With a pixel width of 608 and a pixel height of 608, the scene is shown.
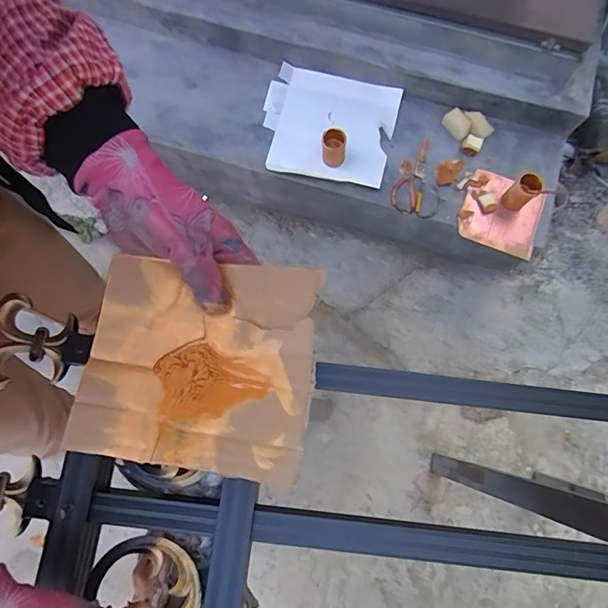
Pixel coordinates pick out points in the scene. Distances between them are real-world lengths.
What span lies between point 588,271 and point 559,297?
108mm

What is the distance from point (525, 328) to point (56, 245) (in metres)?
1.095

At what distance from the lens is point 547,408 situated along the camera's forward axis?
0.411 m

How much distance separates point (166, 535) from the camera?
38.5 cm

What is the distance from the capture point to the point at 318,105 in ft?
3.394

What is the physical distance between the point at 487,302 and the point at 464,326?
90 millimetres

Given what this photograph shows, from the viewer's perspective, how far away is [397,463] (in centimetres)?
109.3

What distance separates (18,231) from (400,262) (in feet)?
2.897

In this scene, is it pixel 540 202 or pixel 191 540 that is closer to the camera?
pixel 191 540

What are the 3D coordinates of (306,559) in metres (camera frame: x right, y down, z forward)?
(0.006, 0.618, 1.033)

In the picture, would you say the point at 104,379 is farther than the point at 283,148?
No

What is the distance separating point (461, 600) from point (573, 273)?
876mm

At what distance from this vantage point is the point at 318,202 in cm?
107.9

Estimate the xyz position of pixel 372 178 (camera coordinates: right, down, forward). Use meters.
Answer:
(0.159, -0.292, 0.991)

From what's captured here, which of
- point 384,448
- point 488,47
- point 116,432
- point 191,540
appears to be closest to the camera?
point 116,432

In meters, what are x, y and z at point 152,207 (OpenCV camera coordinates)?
(-0.093, -0.060, 0.263)

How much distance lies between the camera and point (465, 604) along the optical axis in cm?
101.0

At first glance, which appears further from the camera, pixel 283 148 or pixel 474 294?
pixel 474 294

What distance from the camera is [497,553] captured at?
1.218 feet

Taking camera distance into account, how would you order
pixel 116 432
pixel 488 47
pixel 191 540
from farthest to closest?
pixel 488 47, pixel 191 540, pixel 116 432

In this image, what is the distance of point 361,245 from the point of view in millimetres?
1171

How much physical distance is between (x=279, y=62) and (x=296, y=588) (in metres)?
1.260

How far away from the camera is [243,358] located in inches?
11.70
